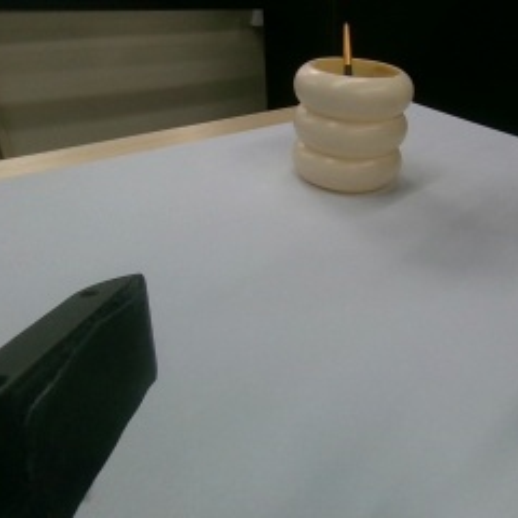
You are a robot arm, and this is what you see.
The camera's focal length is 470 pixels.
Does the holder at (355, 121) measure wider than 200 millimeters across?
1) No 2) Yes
1) No

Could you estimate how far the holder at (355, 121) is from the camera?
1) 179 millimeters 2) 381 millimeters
2) 381 millimeters

